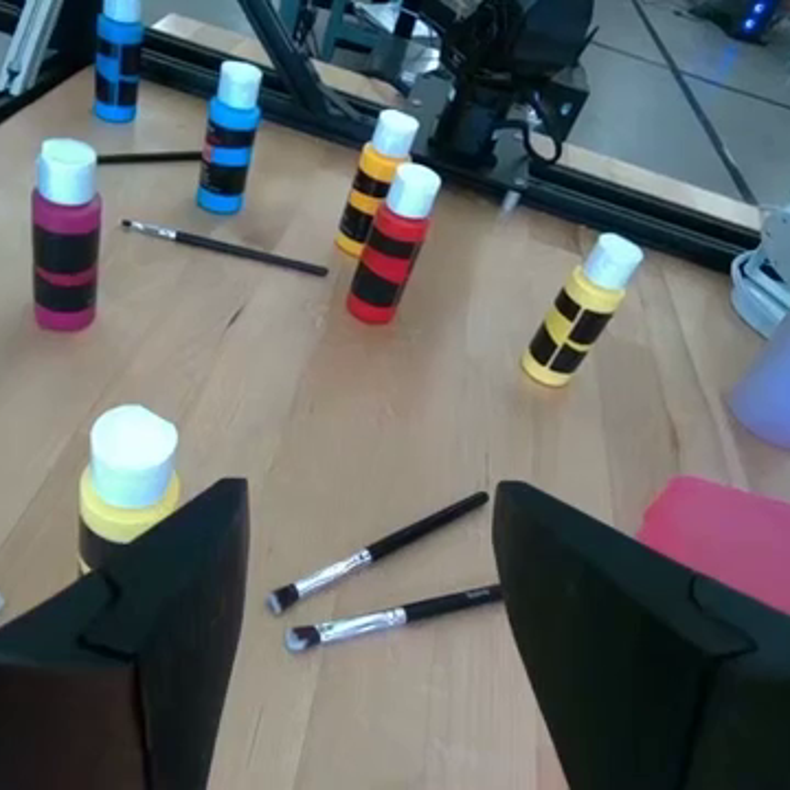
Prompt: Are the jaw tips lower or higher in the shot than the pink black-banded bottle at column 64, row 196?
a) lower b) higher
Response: a

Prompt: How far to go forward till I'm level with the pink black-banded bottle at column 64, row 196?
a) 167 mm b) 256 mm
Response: b

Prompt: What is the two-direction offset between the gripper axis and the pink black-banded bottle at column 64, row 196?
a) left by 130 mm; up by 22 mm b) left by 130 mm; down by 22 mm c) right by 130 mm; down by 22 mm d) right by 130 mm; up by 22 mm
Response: a

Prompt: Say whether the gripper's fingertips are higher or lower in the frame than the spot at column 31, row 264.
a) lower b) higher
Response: a

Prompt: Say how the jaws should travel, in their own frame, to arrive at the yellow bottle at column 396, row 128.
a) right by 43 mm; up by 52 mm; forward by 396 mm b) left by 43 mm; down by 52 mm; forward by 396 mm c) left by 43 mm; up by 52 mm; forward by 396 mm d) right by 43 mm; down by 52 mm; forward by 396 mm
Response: a

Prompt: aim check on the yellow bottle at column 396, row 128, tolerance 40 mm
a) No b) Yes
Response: a

